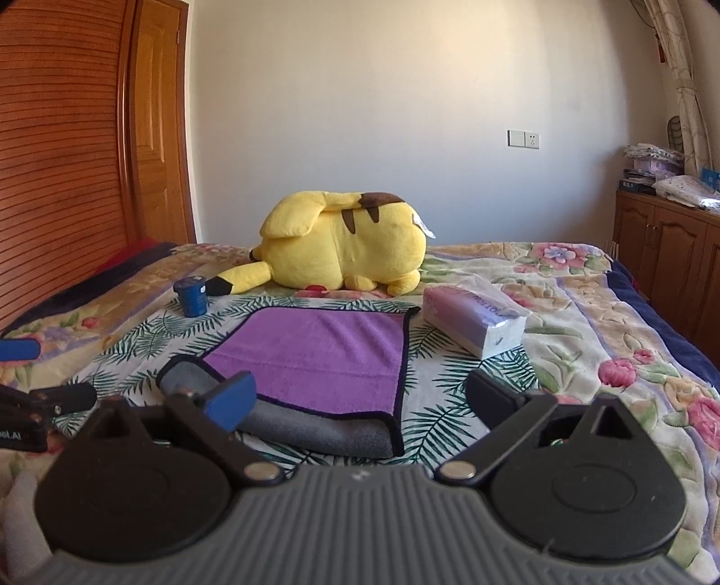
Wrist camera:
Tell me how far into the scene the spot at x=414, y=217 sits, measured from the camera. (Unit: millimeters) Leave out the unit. 711
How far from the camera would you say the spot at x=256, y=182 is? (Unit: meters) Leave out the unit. 1.761
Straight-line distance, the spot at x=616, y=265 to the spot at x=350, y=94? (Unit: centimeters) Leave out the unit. 143.4
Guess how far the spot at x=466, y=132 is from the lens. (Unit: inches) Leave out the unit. 57.4
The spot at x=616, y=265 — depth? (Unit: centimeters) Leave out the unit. 77.1
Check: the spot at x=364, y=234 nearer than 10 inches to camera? no
